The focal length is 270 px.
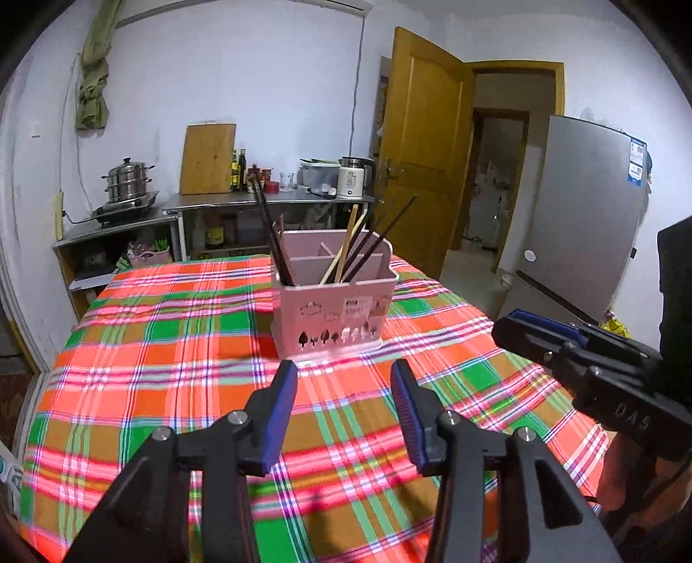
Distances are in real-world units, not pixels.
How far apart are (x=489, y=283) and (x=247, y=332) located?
269.9 cm

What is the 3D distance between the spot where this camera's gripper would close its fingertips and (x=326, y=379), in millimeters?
188

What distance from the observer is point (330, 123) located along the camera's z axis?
1518 millimetres

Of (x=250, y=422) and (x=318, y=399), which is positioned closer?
(x=250, y=422)

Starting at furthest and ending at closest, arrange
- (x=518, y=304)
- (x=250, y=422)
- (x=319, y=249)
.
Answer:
(x=518, y=304)
(x=319, y=249)
(x=250, y=422)

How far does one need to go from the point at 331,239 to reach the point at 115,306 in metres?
0.41

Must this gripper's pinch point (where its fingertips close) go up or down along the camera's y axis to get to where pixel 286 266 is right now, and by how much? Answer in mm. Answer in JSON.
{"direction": "up", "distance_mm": 65}

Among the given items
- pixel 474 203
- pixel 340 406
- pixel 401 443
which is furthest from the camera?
pixel 474 203

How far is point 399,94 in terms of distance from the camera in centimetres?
125.3

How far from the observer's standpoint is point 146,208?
969mm

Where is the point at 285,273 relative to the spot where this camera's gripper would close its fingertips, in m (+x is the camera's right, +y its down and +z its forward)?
(-0.056, -0.059, 0.132)

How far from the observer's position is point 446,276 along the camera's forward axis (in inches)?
97.02

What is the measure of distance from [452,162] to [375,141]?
601 millimetres

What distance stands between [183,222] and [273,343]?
1.07 m

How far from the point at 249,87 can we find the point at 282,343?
1662 millimetres

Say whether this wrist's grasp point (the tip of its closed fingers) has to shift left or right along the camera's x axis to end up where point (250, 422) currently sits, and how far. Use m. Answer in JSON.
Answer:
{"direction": "left", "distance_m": 0.029}

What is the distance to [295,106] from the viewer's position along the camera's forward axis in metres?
1.36

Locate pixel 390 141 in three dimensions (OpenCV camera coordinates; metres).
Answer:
(0.297, -0.952, 1.407)

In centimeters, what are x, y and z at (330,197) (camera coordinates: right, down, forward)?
(-6.3, -53.7, 135.8)

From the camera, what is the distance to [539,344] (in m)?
0.11

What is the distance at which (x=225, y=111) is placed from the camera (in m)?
1.20

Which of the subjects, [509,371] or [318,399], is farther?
[509,371]

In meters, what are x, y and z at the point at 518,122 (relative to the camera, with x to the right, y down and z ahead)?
(2.221, -2.205, 2.245)

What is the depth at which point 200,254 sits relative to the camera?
1.43 metres

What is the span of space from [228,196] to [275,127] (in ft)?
1.87

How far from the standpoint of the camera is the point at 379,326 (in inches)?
13.90

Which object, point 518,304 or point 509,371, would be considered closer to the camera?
point 509,371
